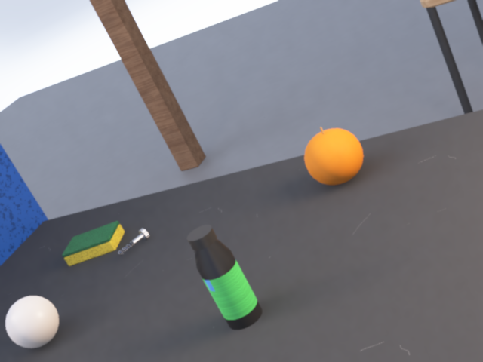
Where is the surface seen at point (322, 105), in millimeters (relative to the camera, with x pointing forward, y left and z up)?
(3301, -348, 326)

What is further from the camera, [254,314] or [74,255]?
[74,255]

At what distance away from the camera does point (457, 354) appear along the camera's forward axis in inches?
26.64

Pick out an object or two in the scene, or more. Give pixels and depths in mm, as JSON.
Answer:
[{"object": "ball", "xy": [32, 322], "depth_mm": 1006}, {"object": "bolt", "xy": [134, 241], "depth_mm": 1188}]

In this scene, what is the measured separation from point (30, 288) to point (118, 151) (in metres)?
2.853

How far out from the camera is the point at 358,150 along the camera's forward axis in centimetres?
104.6

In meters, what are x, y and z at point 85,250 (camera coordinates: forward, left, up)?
(1.227, 0.249, -0.110)

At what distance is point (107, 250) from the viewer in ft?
4.007

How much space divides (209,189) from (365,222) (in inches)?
15.07

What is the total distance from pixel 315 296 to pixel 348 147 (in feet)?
0.842

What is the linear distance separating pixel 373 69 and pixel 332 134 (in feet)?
8.026

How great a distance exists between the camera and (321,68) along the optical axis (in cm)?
377.0

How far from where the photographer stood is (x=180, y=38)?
6086 millimetres

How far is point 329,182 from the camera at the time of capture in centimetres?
105.4

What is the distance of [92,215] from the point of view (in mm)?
1414

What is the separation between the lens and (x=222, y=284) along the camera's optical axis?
839mm

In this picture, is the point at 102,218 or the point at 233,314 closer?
the point at 233,314

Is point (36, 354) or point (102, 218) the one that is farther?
point (102, 218)
